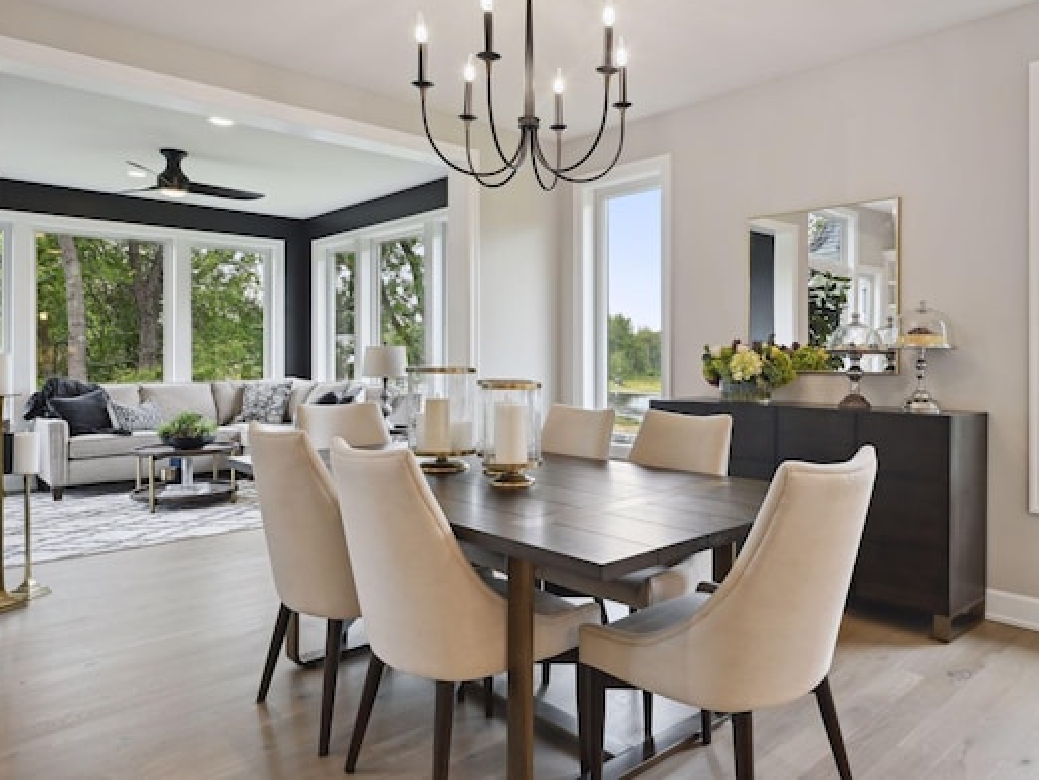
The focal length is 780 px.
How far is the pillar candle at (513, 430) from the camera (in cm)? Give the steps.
Endpoints: (509, 402), (512, 466)
Physical size ~ 19.6 cm
Size in pixels = sqrt((512 - 509)**2 + (466 - 402)**2) = 64 px
Distance = focal length * physical size / size in pixels = 780 * 19.6 / 64 = 238.9 cm
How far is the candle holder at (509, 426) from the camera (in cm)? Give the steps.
Endpoints: (509, 378), (509, 488)
Physical size ~ 34.1 cm
Size in pixels = 488 - 378 = 110 px
Distance = focal length * physical size / size in pixels = 780 * 34.1 / 110 = 241.8 cm
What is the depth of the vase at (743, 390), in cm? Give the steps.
Endpoints: (720, 389), (772, 392)
Physical size ~ 26.3 cm
Size in pixels = sqrt((772 - 720)**2 + (392 - 389)**2) = 52 px
Distance = focal length * physical size / size in pixels = 780 * 26.3 / 52 = 394.5 cm
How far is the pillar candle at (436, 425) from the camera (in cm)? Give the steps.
Endpoints: (435, 397), (437, 453)
Physical size ~ 19.0 cm
Size in pixels = sqrt((437 - 435)**2 + (453 - 397)**2) = 56 px
Distance = focal length * physical size / size in pixels = 780 * 19.0 / 56 = 264.6 cm
